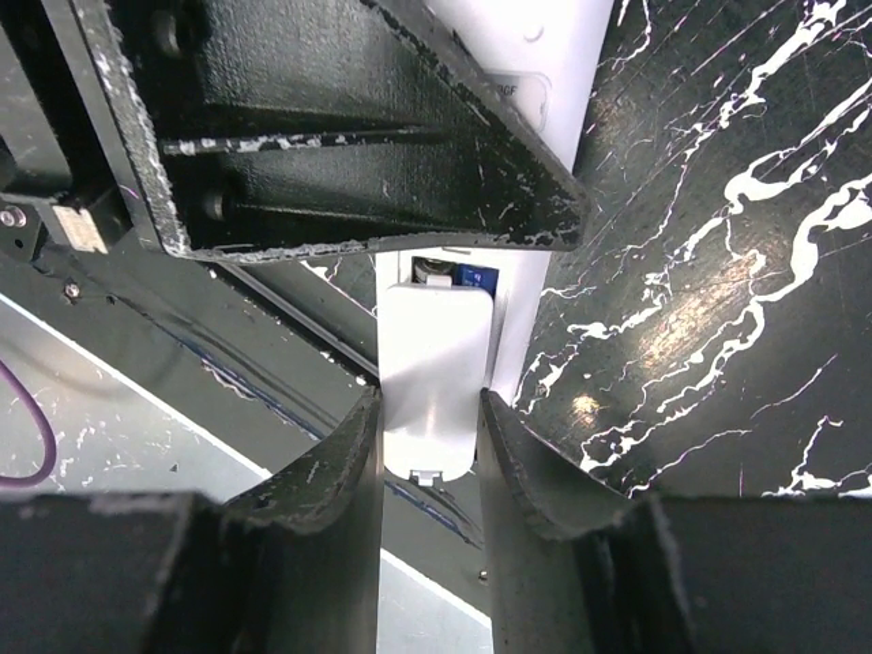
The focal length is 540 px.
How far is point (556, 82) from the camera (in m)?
0.096
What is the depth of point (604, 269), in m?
0.281
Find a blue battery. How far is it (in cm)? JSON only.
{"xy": [468, 275], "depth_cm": 13.0}
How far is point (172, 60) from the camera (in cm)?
8.5
